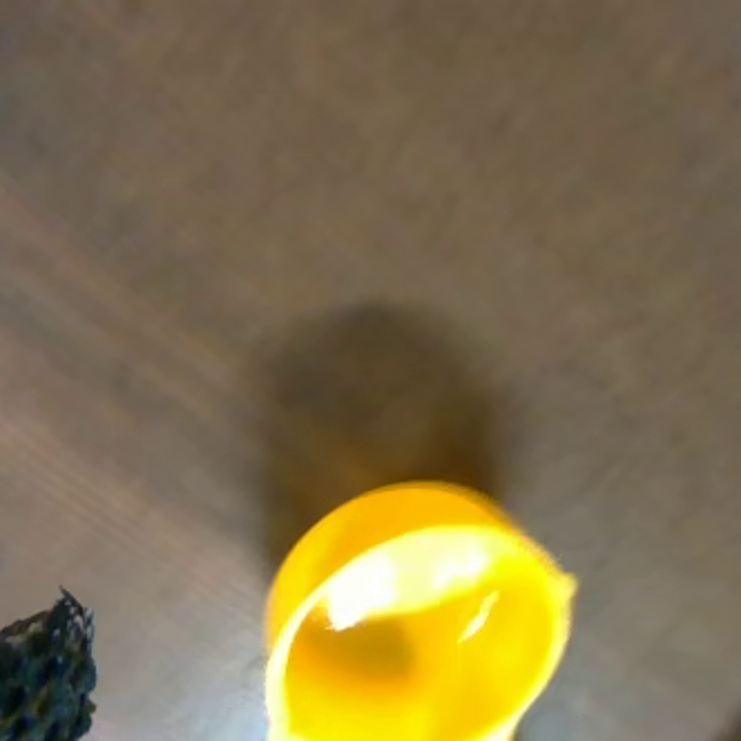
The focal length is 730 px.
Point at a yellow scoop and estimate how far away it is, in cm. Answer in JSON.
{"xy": [418, 612], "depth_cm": 18.1}
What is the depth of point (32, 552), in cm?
15.6
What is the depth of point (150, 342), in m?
0.153
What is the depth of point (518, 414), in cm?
18.1
